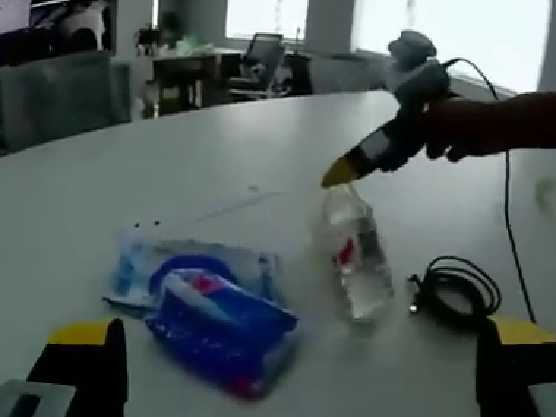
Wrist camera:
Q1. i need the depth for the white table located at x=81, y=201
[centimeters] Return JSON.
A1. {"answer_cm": 52.5}

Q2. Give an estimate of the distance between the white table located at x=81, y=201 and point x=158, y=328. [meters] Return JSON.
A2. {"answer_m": 0.363}

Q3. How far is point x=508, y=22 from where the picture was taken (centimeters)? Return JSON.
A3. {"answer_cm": 129.3}

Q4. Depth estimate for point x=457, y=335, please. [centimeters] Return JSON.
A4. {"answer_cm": 29.6}

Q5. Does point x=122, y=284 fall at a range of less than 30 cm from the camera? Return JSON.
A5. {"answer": false}

